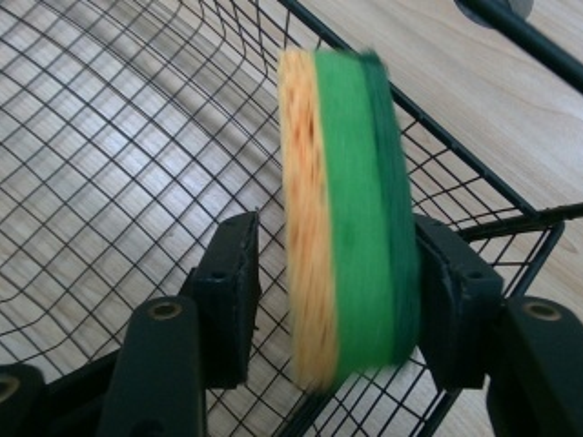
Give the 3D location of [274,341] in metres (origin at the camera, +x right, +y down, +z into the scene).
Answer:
(-0.007, 0.052, 0.168)

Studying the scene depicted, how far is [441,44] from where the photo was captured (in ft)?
0.682

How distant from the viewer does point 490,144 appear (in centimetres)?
20.0

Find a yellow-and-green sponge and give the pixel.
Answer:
(348, 219)

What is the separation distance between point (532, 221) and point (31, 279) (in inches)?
7.29

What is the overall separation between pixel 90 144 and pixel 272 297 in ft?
0.346

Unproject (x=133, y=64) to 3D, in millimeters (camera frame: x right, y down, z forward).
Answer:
(-74, -72, 185)

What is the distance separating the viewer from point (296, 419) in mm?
162

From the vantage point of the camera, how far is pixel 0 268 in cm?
16.2

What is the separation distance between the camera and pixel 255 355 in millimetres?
167

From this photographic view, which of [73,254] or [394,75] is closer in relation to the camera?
[73,254]

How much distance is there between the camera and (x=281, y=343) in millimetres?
169

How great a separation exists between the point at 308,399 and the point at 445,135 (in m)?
0.118

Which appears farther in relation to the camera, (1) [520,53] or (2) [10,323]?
(1) [520,53]

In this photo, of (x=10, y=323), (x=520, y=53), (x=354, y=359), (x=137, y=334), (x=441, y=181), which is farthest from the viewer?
(x=520, y=53)

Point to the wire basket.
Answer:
[48, 164]

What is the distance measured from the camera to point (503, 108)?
0.672 ft

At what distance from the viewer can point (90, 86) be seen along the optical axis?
18.1 centimetres

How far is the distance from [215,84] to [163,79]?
0.080 feet
